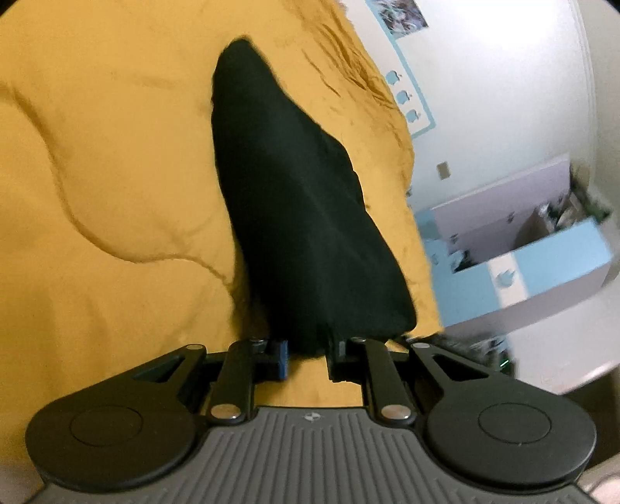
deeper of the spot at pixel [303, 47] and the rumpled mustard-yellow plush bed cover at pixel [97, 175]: spot at pixel [303, 47]
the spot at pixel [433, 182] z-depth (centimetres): 230.0
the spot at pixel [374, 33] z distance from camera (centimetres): 149.0
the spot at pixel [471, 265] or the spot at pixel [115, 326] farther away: spot at pixel [471, 265]
